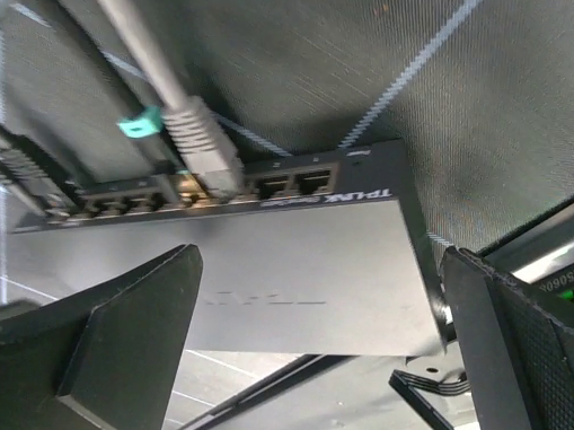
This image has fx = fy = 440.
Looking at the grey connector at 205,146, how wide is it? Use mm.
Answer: About 16 mm
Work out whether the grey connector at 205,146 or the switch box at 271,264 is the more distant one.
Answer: The switch box
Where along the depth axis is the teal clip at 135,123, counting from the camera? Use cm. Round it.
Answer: About 13 cm
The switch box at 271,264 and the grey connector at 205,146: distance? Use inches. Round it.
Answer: About 2 in
